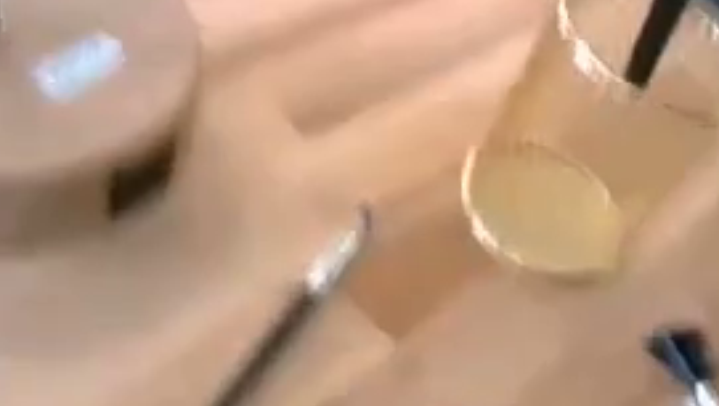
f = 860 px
Question: How far off is the surface at (171, 173) from whoever took this picture?
A: 19.5 cm B: 58.4 cm C: 33.7 cm
Answer: C: 33.7 cm

Question: Depth check: is the surface at (173, 402) in front of the surface at (592, 370) from the camera's point of view?
A: No B: Yes
Answer: B: Yes

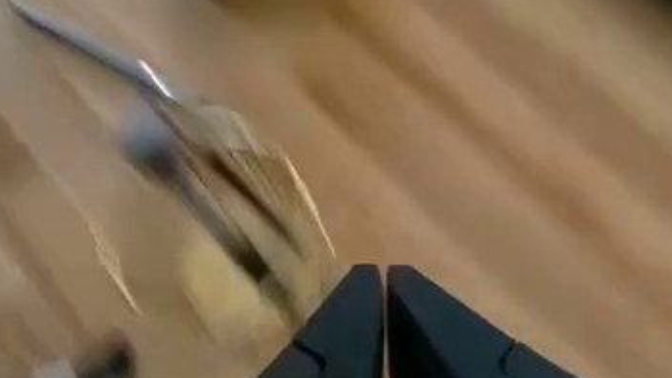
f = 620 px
Question: How far off is the surface at (177, 248) from whoever took this picture?
A: 15.4 cm B: 70.8 cm C: 7.1 cm D: 33.0 cm
Answer: D: 33.0 cm

Question: Depth check: is the surface at (25, 31) in front of the surface at (494, 279) from the camera's point of view?
A: Yes B: No
Answer: B: No

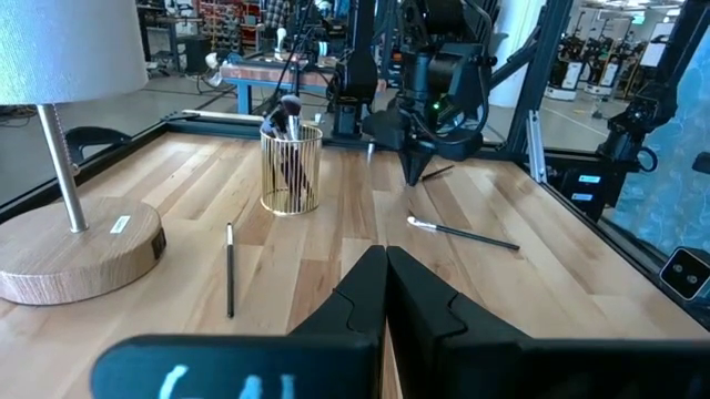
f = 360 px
Question: How far off is the surface at (206, 195) from whoever took this picture?
A: 49.8 cm B: 23.8 cm
Answer: A: 49.8 cm

Question: Depth check: is the surface at (531, 275) in front of the surface at (638, 238) from the camera's point of view?
A: No B: Yes
Answer: B: Yes

